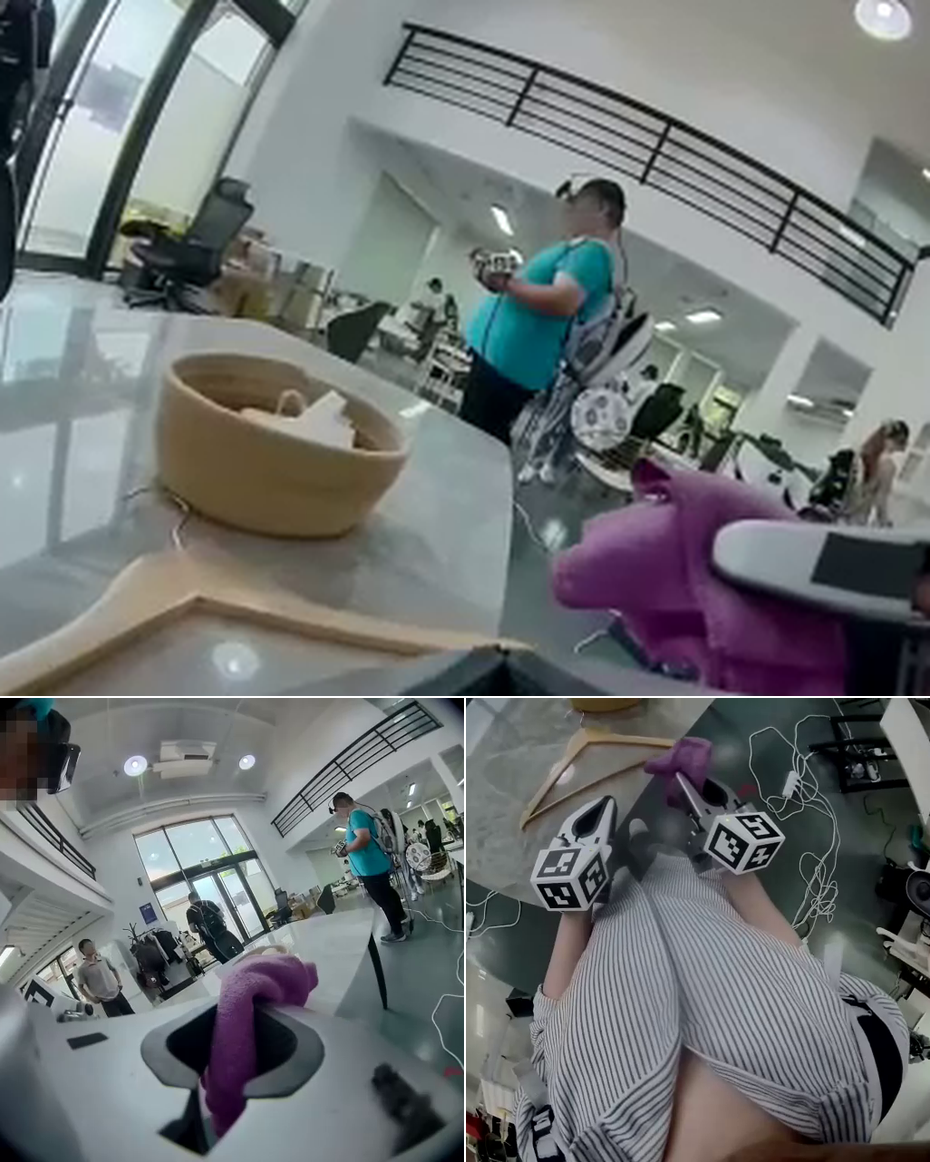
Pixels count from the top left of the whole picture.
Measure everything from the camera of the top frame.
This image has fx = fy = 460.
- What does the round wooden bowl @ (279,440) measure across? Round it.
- 0.20 metres
